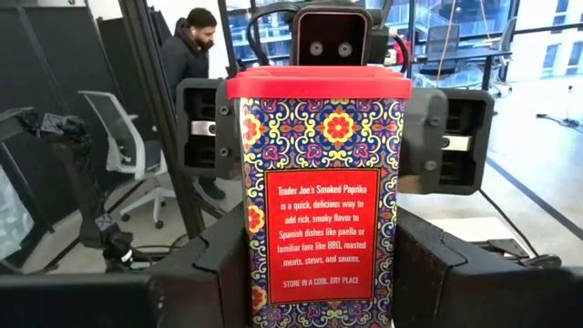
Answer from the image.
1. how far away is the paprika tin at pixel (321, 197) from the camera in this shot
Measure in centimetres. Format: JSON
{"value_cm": 7.7}
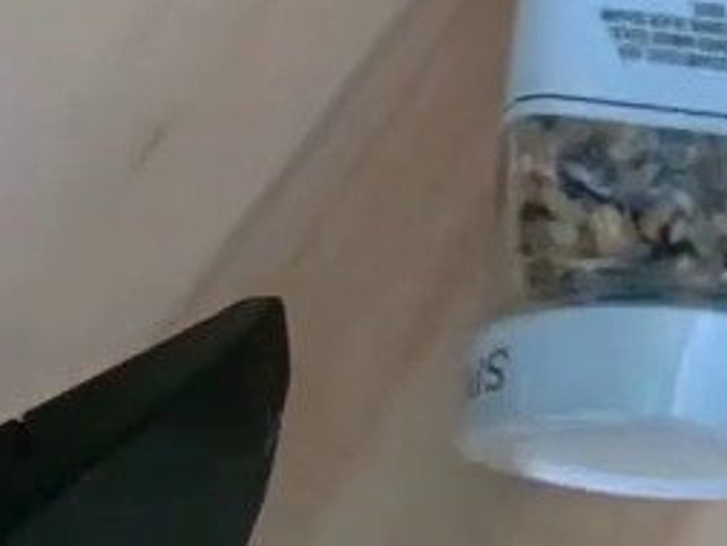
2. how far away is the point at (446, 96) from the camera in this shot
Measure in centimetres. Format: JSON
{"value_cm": 14.5}
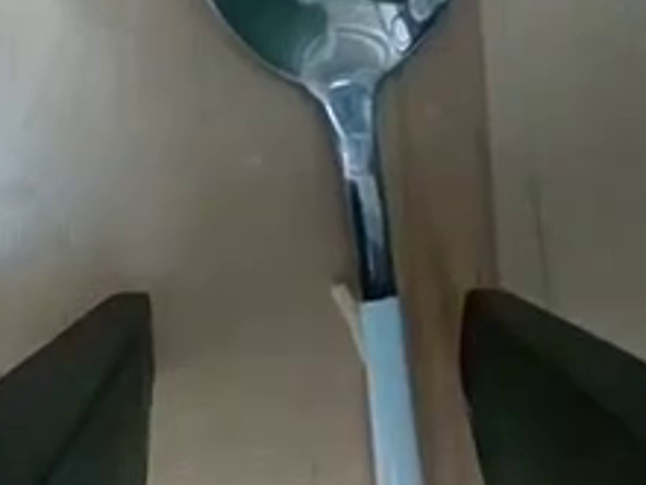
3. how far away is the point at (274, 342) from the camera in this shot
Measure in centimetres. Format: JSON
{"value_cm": 10.5}
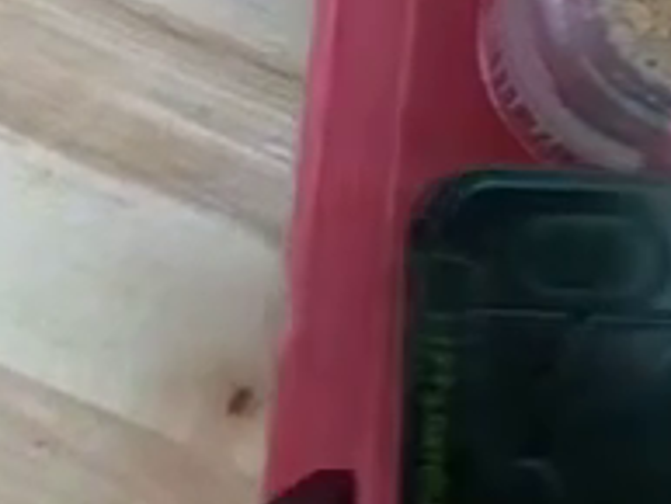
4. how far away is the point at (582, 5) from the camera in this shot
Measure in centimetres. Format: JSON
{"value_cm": 10.7}
